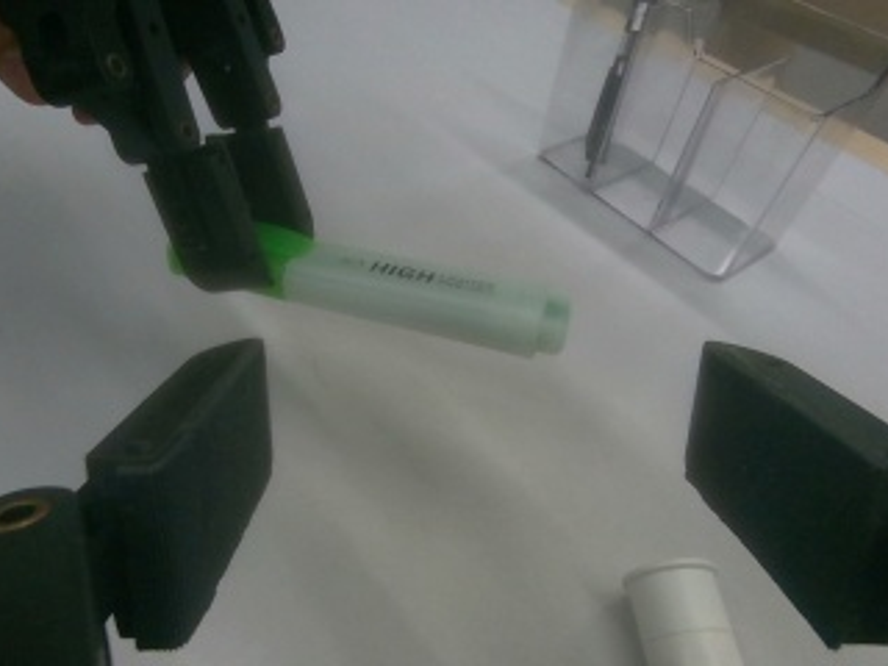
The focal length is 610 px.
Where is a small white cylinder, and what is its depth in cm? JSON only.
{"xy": [684, 611], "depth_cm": 15.9}
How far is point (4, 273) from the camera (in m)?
0.246
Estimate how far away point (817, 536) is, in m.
0.072
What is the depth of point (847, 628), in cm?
6.9
